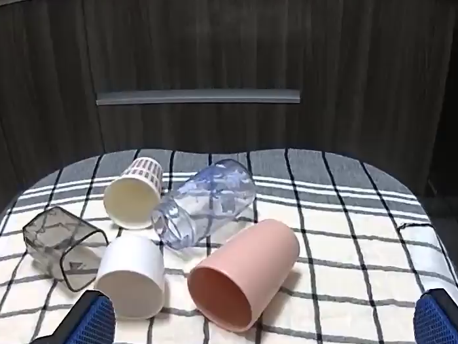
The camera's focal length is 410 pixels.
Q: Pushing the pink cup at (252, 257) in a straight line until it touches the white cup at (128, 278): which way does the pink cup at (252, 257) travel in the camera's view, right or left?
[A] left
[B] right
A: [A]
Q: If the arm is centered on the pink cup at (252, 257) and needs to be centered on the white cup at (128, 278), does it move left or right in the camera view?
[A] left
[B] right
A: [A]
